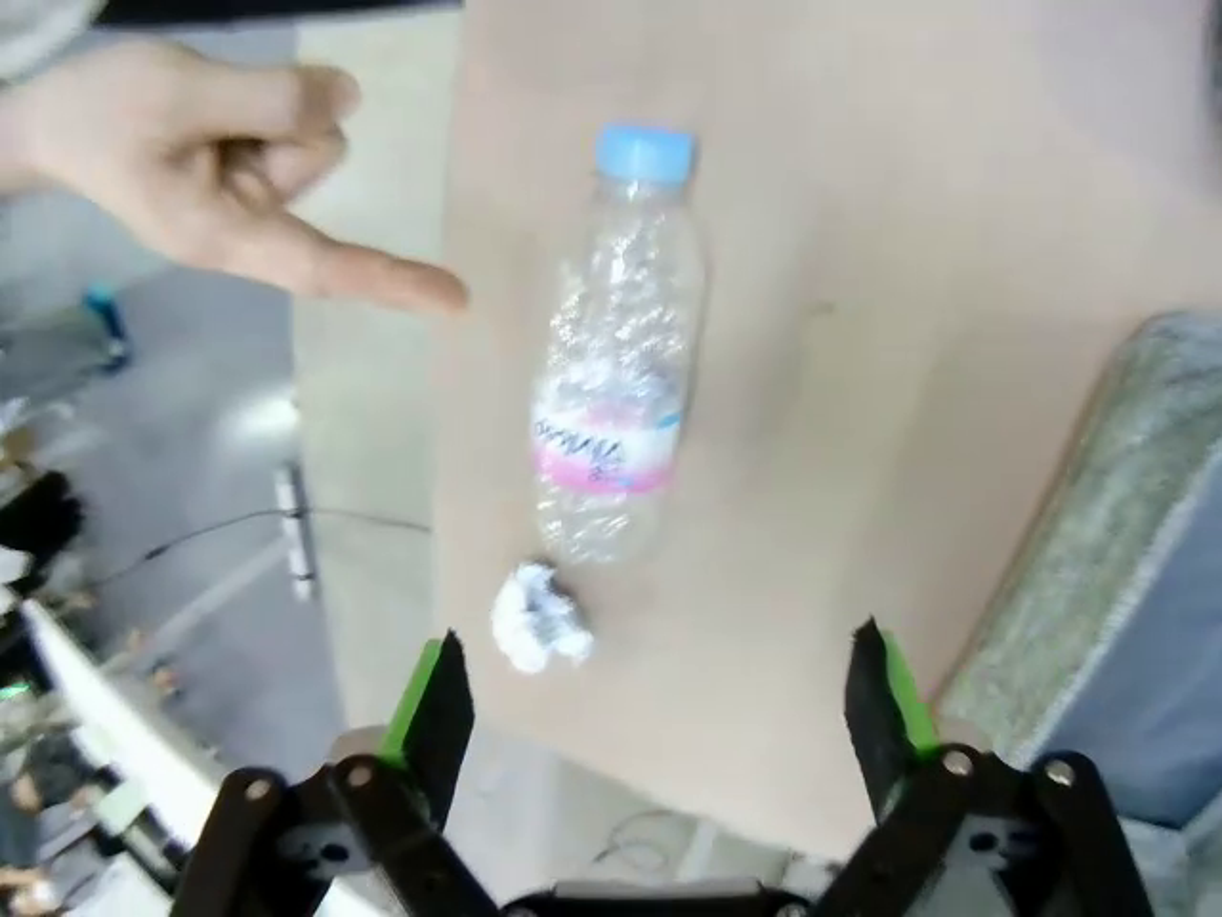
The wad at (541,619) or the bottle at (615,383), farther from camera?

The wad

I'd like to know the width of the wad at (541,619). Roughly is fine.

48 mm

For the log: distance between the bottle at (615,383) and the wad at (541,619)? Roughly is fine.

156 mm

